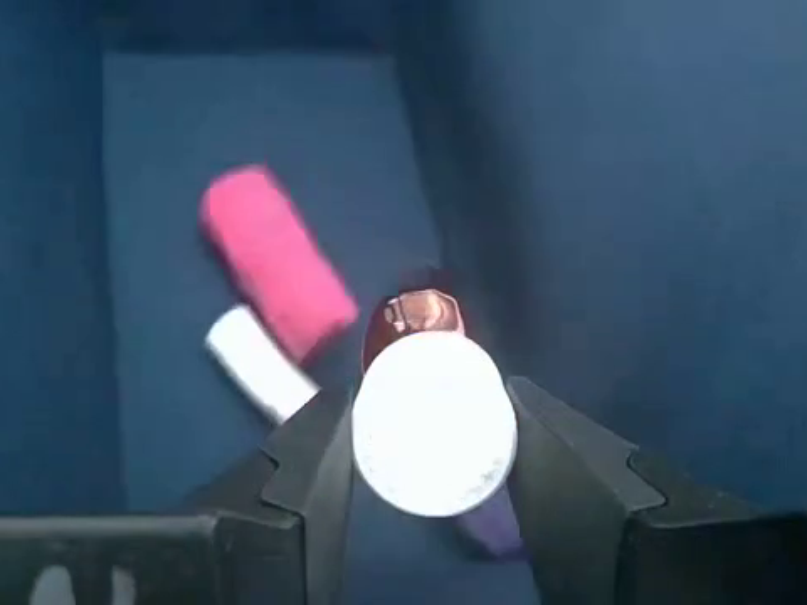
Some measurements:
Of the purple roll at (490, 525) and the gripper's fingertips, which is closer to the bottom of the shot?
the purple roll at (490, 525)
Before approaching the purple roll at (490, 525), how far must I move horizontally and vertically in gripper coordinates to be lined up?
4.4 centimeters to the right, 12.9 centimeters down
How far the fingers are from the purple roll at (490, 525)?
about 17.2 centimeters
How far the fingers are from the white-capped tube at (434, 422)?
about 2.2 centimeters
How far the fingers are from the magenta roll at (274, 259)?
about 18.7 centimeters
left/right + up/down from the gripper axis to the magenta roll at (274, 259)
6.2 centimeters to the left, 2.1 centimeters down
